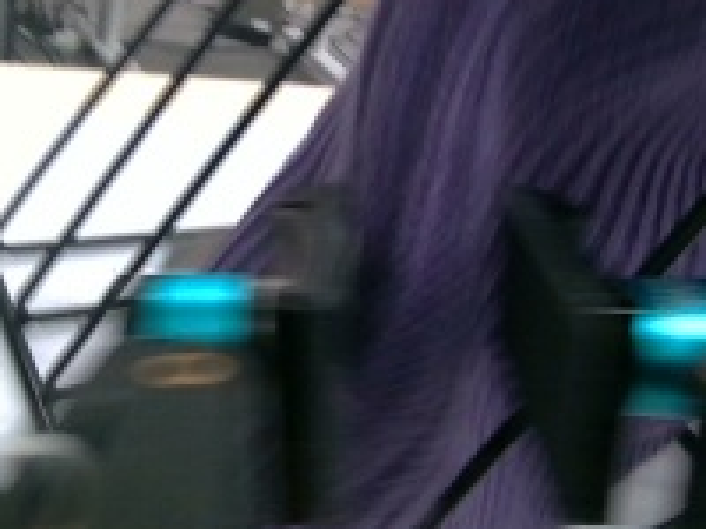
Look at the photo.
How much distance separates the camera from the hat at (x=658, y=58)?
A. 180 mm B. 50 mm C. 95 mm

C

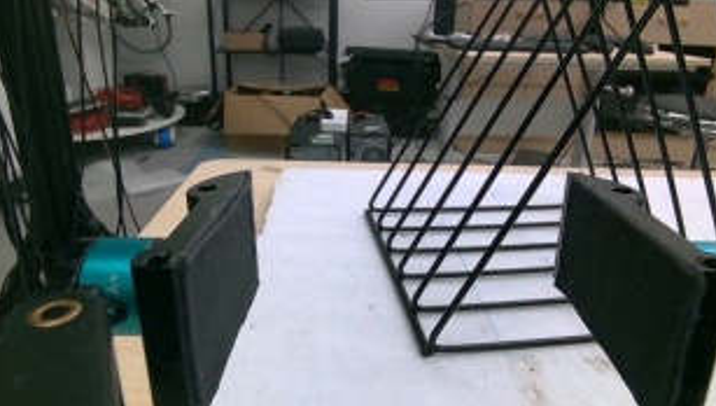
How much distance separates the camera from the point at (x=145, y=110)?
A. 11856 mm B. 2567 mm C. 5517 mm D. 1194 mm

B

